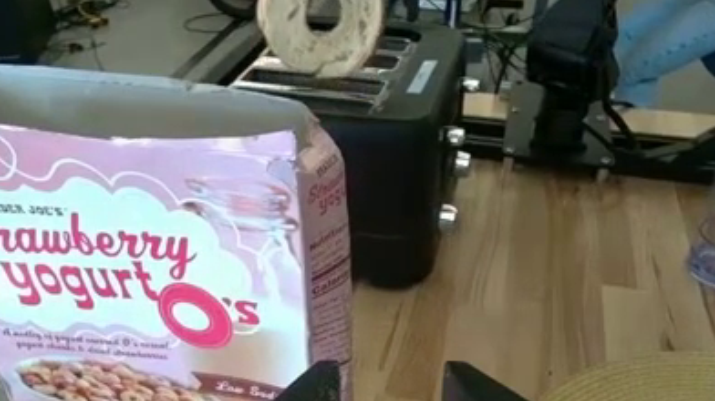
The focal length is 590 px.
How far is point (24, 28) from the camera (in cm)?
326.3
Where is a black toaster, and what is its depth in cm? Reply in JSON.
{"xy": [387, 108], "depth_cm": 47.6}
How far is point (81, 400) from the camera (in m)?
0.348
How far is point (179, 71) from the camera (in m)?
3.169
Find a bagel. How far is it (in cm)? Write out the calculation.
Pixel: (327, 53)
Edges: (258, 14), (383, 14)
Span in pixels = 383 - 258 = 125 px
True span ≈ 10.7 cm
Distance = focal length × true span / span in pixels = 590 × 10.7 / 125 = 50.5 cm
